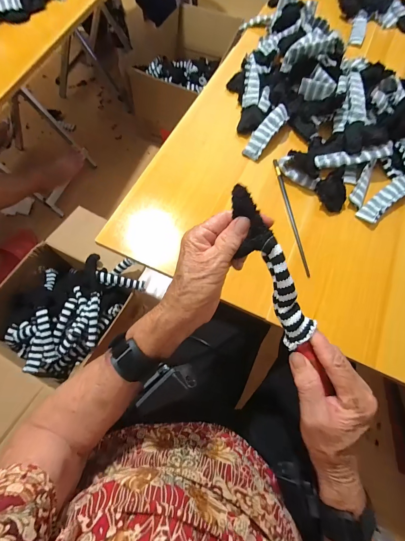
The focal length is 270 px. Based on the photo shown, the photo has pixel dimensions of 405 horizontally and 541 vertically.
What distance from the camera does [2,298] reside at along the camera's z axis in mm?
658

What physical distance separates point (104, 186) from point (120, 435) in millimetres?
993

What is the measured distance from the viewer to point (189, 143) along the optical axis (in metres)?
0.524

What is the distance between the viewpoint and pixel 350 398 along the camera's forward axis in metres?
0.242

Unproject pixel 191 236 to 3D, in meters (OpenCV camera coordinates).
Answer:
(-0.011, -0.034, 0.266)

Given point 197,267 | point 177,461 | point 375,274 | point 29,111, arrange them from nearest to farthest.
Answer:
point 197,267, point 177,461, point 375,274, point 29,111

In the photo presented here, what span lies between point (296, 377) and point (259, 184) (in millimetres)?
348

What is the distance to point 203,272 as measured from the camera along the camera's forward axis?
0.246 metres

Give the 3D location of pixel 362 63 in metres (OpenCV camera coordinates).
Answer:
(0.328, -0.426, 0.547)

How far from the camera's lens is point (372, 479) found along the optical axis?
30.81 inches

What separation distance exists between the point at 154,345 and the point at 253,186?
0.349 m

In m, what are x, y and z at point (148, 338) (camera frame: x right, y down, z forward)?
(-0.054, 0.068, 0.266)

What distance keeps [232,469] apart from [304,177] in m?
0.456

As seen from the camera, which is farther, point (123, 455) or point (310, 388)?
point (123, 455)

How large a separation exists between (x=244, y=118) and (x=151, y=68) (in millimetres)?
694

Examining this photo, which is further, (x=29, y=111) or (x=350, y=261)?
(x=29, y=111)

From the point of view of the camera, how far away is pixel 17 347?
2.258 ft

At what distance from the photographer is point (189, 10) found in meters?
1.163

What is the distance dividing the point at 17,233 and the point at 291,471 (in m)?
1.145

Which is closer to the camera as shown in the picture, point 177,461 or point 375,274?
point 177,461

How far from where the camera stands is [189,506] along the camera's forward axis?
0.806 feet

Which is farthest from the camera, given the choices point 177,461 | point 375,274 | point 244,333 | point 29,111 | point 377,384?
point 29,111

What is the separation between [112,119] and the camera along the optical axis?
1.300 meters
